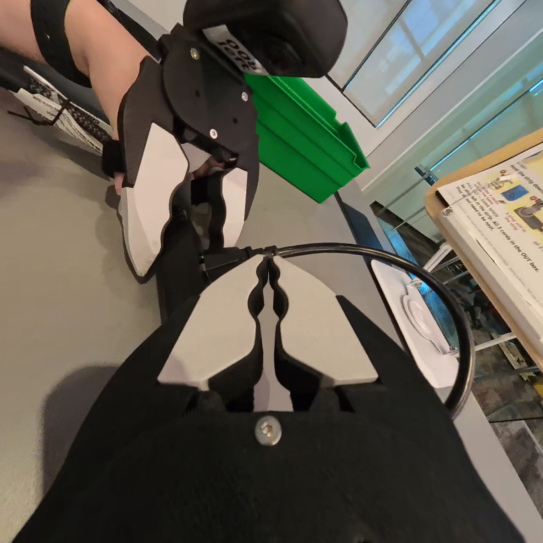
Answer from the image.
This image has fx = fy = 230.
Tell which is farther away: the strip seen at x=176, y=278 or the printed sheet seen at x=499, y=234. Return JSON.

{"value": "printed sheet"}

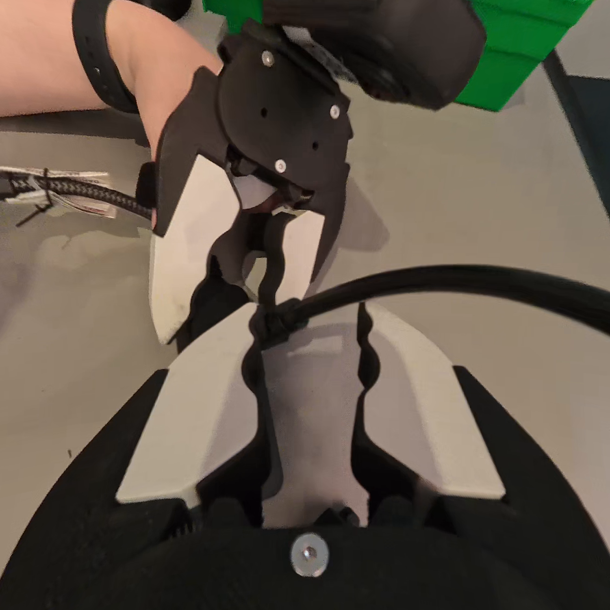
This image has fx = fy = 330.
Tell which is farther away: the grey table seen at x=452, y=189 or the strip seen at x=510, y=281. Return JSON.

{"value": "grey table"}

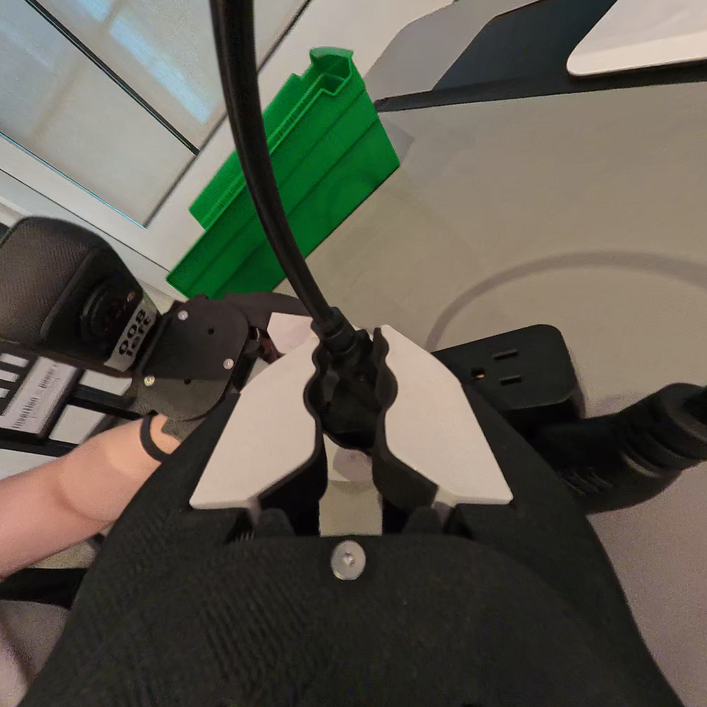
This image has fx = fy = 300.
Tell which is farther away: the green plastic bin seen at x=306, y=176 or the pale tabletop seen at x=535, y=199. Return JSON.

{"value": "green plastic bin"}

